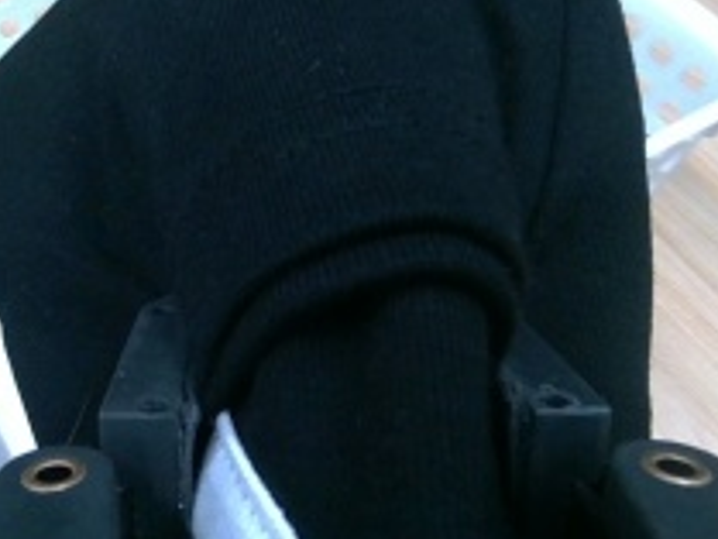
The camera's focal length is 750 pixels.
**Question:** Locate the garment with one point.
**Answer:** [334, 156]

